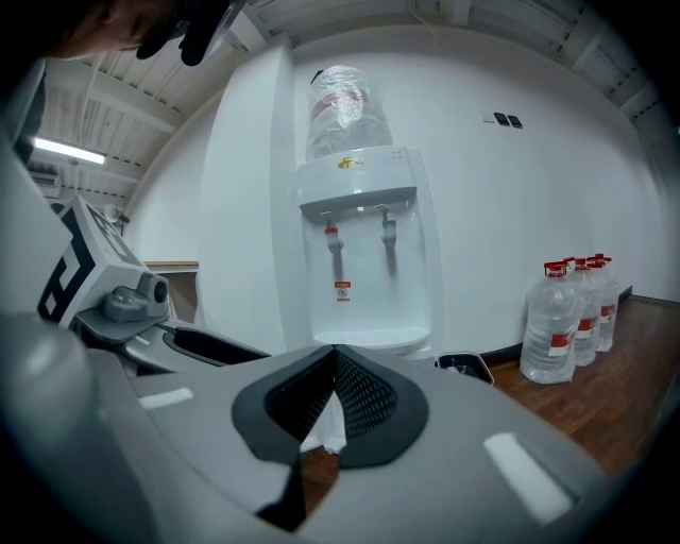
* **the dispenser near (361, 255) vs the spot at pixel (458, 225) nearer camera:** The dispenser near (361, 255)
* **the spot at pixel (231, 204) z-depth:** 60 centimeters
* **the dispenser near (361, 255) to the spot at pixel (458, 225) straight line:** 53 centimeters
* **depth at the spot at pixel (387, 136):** 36 centimeters
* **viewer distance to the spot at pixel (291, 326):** 57 centimeters
